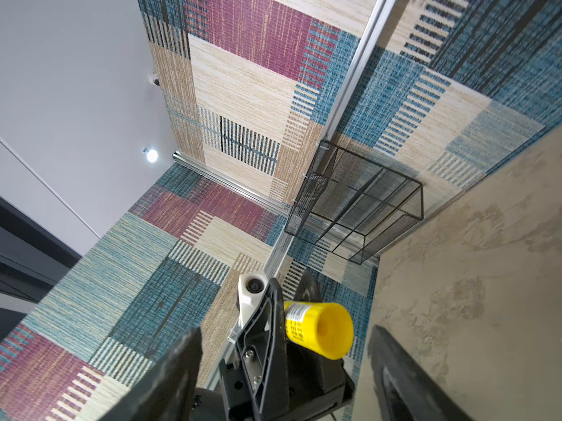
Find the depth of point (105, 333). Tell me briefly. The depth of point (105, 333) is 69.3cm.
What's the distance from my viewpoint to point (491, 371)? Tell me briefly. The distance between the lens and point (491, 371) is 35.3cm.
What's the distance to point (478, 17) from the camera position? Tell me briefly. By my estimate, point (478, 17) is 39.4cm from the camera.
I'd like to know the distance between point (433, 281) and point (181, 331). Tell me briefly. The distance of point (433, 281) from point (181, 331) is about 71.6cm.
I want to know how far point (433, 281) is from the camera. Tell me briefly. The depth of point (433, 281) is 56.1cm.
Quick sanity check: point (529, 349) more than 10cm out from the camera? Yes.
